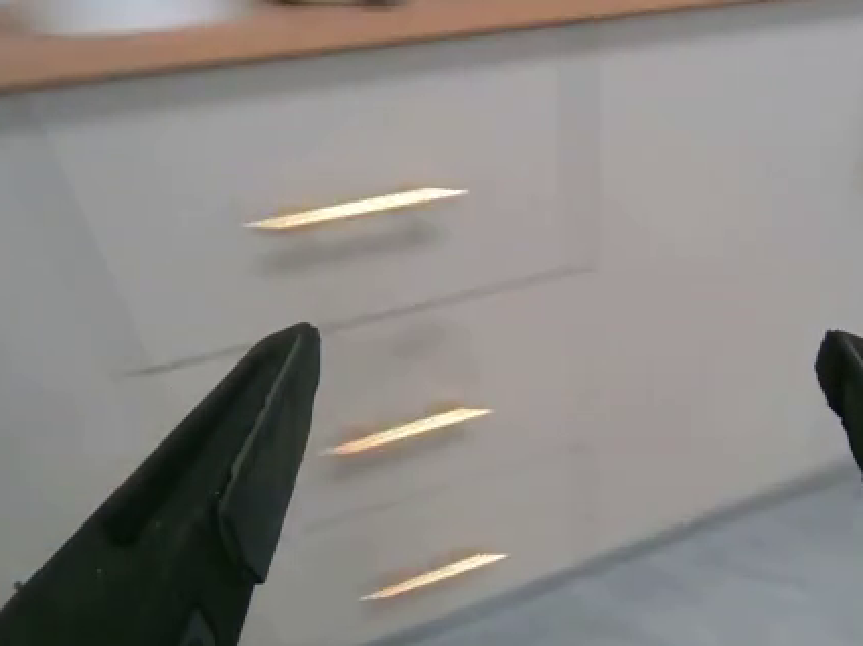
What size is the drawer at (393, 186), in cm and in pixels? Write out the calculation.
Actual span ≈ 37.5 cm
Edges: (92, 229), (559, 164)
Span in the image = √((559 - 92)² + (229 - 164)²) = 472 px
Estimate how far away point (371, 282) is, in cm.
59.1
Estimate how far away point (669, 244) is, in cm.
71.0
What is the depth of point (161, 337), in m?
0.54
